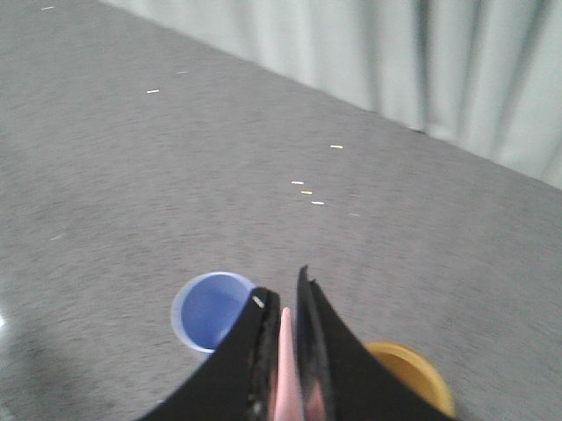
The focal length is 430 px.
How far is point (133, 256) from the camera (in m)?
0.56
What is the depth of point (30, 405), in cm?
45.4
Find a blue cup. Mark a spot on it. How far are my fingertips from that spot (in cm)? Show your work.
Where the fingertips would meet: pixel (289, 318), depth ~ 11.7 cm
Blue cup: pixel (209, 303), depth ~ 43.6 cm
Ahead = object depth - fingertip depth = 43.6 - 11.7 = 31.9 cm
Right of the fingertips ~ -7.2 cm
Down from the fingertips ~ 7.2 cm
Total distance = sqrt(ahead**2 + right**2 + down**2) = sqrt(31.9**2 + (-7.2)**2 + 7.2**2) = 33.5 cm
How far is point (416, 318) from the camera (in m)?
0.49
